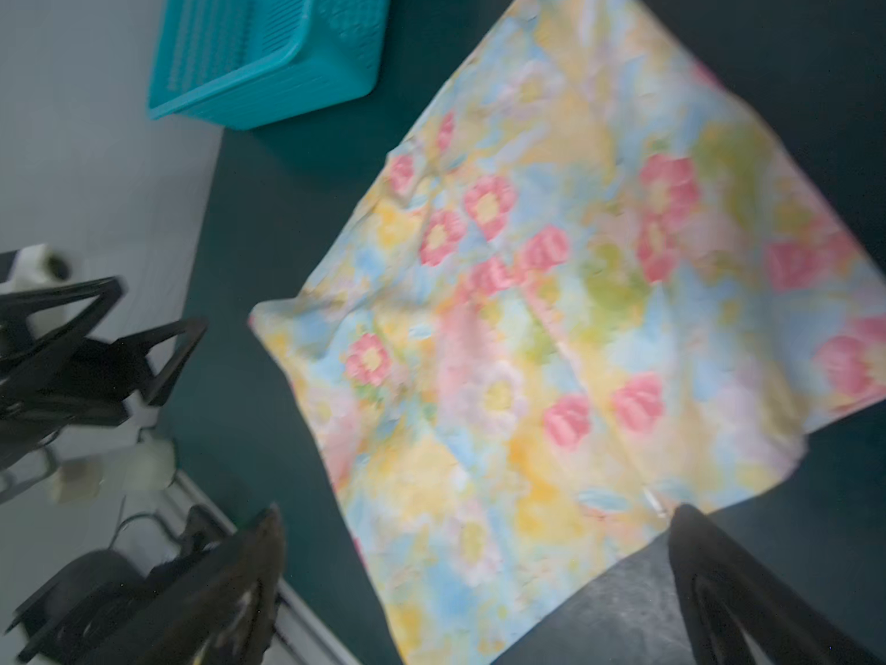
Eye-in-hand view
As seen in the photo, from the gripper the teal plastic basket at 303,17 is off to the left.
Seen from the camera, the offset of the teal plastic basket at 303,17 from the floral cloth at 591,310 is 21.5 centimeters left, 22.5 centimeters up and 7.0 centimeters forward.
